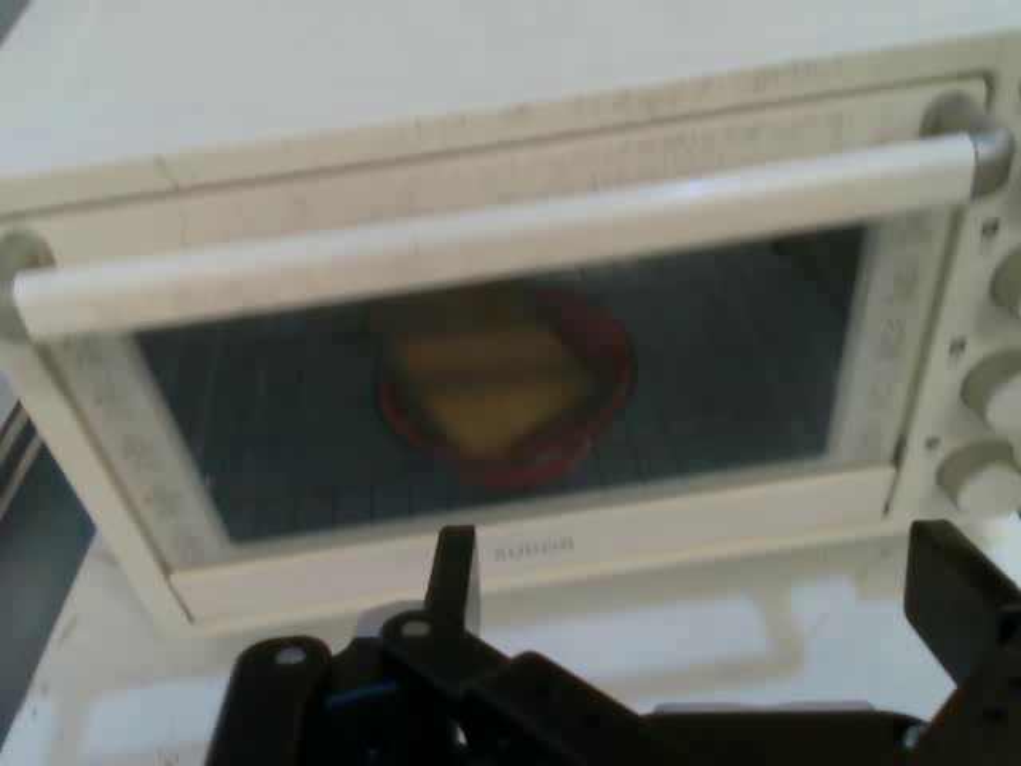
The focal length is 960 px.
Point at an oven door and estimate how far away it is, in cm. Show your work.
Pixel: (511, 383)
Opposite edges: (53, 449), (934, 299)
Size in pixels = sqrt((934 - 53)^2 + (449 - 299)^2) = 894 px
True size ≈ 38.8 cm
Distance from the camera = focal length * true size / size in pixels = 960 * 38.8 / 894 = 41.7 cm
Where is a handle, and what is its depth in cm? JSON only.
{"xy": [496, 232], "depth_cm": 33.9}
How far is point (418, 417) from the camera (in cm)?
45.3
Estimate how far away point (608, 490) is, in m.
0.49
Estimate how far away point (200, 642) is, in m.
0.54
